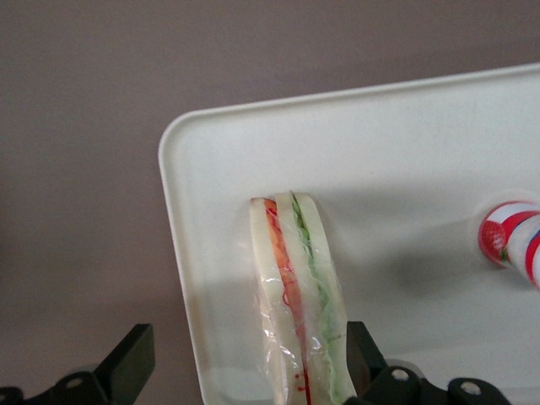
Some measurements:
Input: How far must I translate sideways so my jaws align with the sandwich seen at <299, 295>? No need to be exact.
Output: Right 3 cm.
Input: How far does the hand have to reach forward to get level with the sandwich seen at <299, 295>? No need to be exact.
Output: 3 cm.
